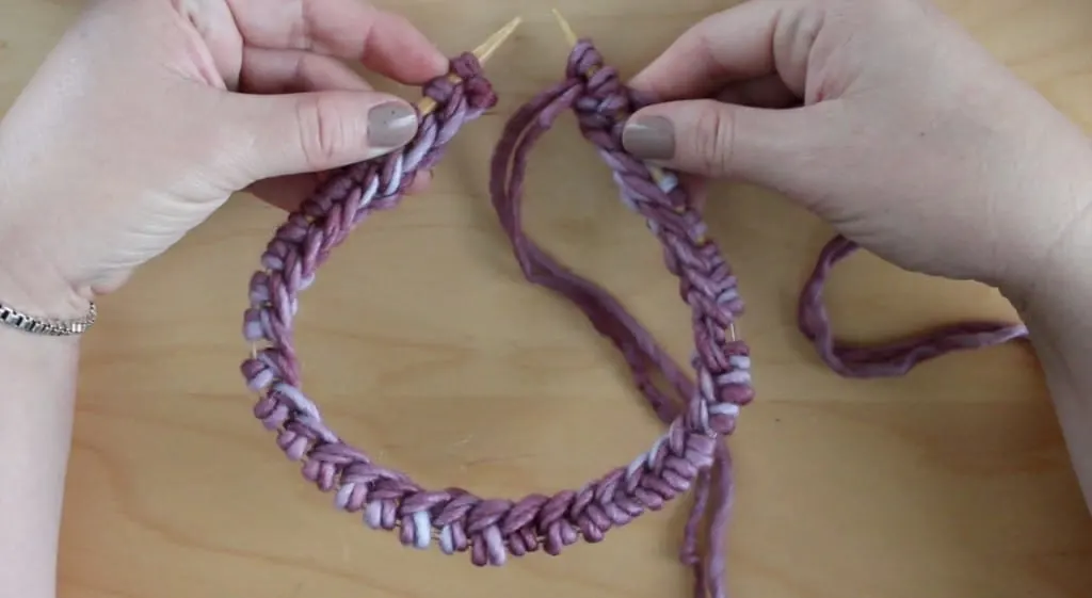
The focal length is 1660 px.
Estimate the distance from the camera to the wooden knitting needle near (x=573, y=44). Report lengths in millimetres. A rough figure will do. Answer: 484 millimetres
Say the depth of the bamboo needle tip near (x=480, y=55). Report lengths in millimetres. A rough figure will do. Answer: 465 millimetres
